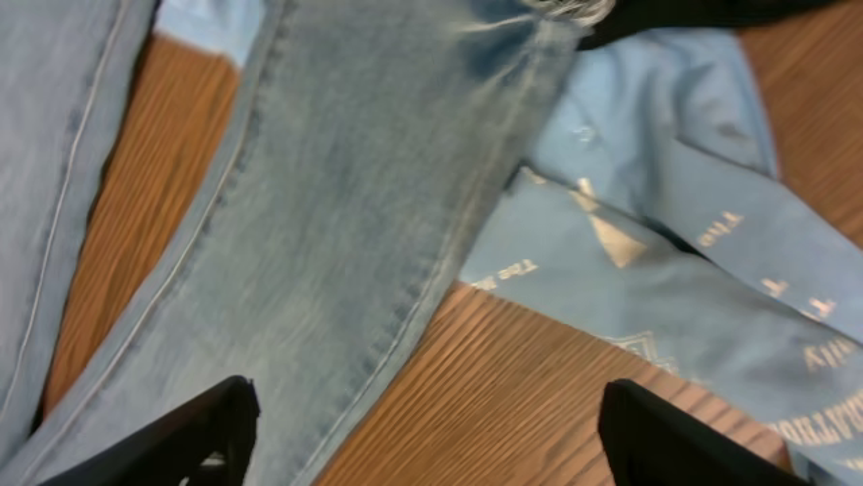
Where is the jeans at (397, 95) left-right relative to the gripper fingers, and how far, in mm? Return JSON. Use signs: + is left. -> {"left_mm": 14}
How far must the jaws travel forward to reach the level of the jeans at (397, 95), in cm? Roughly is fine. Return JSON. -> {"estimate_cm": 13}
